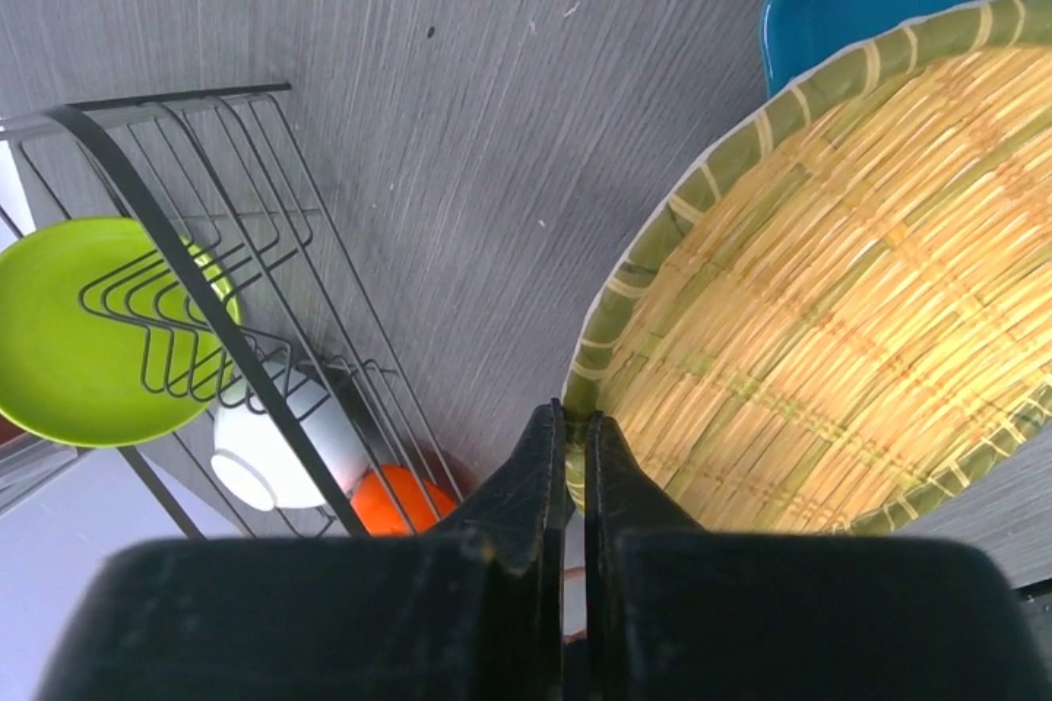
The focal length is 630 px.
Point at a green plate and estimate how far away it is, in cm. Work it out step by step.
Position in the image: (60, 365)
Endpoints: (17, 243), (147, 439)
Size in the image = sqrt((147 - 17)^2 + (439 - 243)^2) = 235 px
True size: about 14.0 cm
Depth = focal length * true size / size in the image = 630 * 14.0 / 235 = 37.5 cm
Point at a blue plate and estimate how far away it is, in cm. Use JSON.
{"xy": [791, 35], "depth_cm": 19.2}
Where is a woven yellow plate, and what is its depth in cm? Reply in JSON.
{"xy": [881, 284], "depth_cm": 17.1}
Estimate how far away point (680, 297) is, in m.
0.146
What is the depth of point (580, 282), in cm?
31.4
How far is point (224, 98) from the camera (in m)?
0.309
